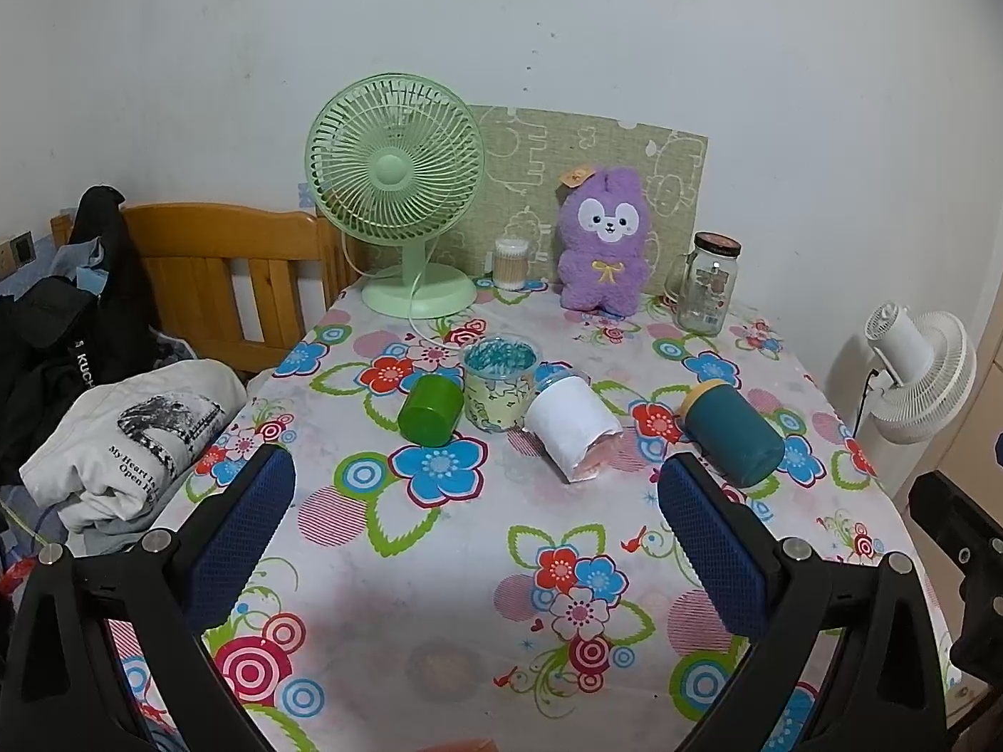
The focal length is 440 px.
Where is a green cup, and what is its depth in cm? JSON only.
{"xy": [427, 419], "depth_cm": 37.6}
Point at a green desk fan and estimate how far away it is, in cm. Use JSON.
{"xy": [395, 152], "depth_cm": 46.5}
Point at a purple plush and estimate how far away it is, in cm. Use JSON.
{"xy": [605, 223], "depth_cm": 60.8}
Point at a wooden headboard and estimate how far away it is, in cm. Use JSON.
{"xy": [185, 242], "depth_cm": 75.0}
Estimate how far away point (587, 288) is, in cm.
62.8
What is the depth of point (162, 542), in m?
0.061
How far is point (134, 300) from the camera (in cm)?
73.6
